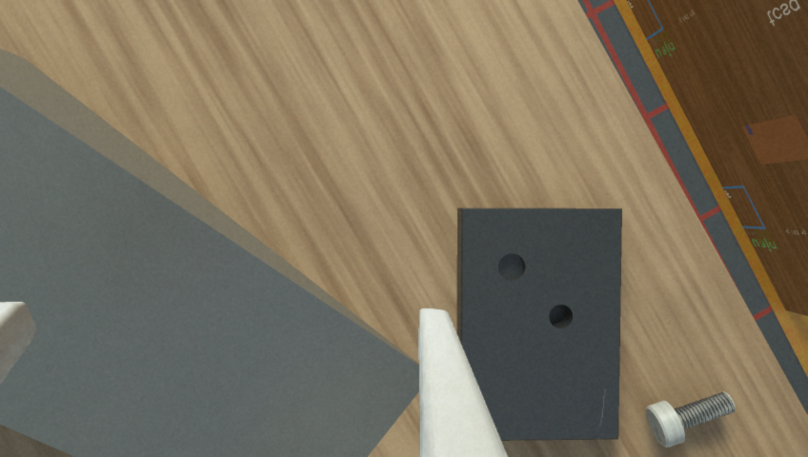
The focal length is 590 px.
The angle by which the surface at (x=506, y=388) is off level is 0°.
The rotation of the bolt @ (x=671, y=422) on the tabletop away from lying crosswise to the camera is 18°.
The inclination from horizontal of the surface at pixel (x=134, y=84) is 0°.
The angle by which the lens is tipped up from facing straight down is 3°.
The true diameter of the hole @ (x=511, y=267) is 1 cm.
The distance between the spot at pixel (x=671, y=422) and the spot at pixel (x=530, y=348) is 6 cm.
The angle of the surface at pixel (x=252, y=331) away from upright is 69°.
